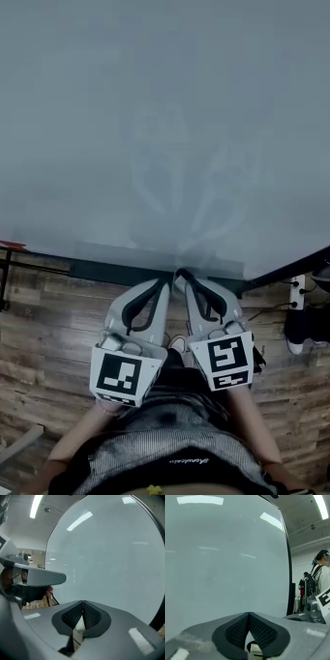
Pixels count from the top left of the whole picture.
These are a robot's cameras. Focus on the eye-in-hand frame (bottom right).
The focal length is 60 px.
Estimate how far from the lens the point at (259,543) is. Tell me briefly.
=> Seen from the camera, the point at (259,543) lies at a depth of 208 mm.
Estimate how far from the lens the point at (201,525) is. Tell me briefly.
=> Seen from the camera, the point at (201,525) lies at a depth of 131 mm.
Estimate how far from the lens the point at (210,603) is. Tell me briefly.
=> Seen from the camera, the point at (210,603) lies at a depth of 143 mm.
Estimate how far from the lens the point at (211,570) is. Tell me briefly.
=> Seen from the camera, the point at (211,570) lies at a depth of 147 mm.
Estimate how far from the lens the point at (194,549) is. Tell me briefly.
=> Seen from the camera, the point at (194,549) lies at a depth of 128 mm.
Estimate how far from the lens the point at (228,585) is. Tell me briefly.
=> Seen from the camera, the point at (228,585) lies at a depth of 164 mm.
